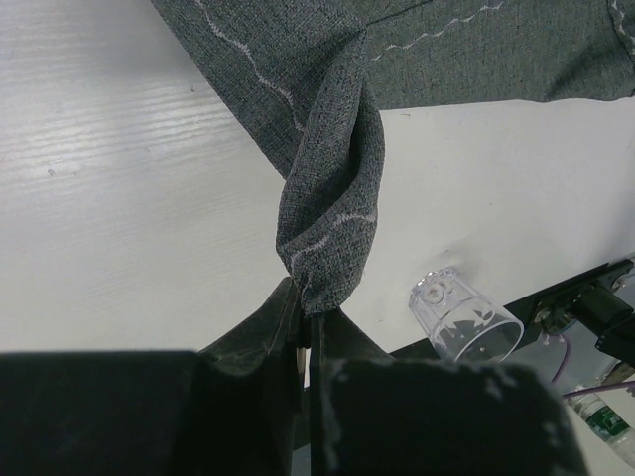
Operator: Longest visible extent of the cup? In cm, please.
Robot: approximately 11.4 cm
